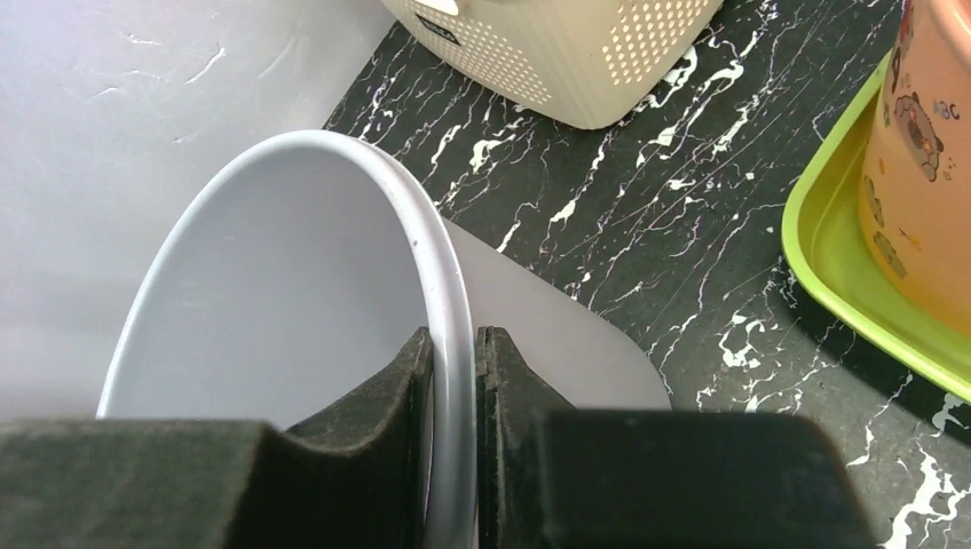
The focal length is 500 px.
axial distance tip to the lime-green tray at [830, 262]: 142 mm
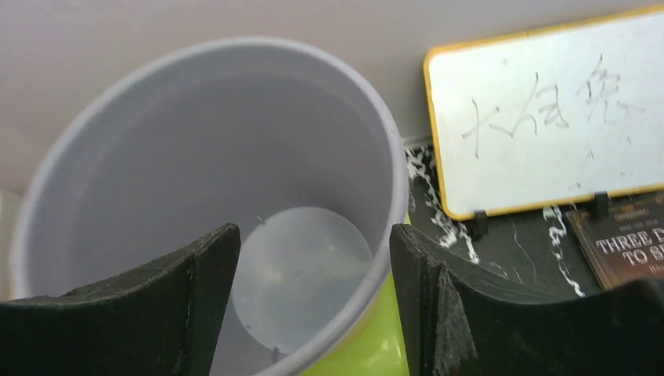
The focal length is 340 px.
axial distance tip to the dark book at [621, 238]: 127 mm
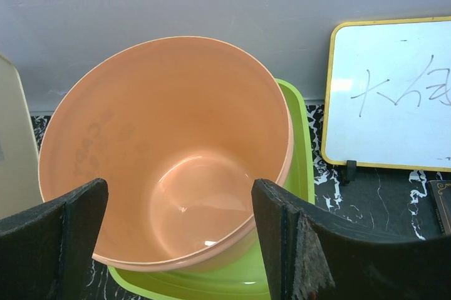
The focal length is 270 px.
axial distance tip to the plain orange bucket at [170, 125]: 217 mm
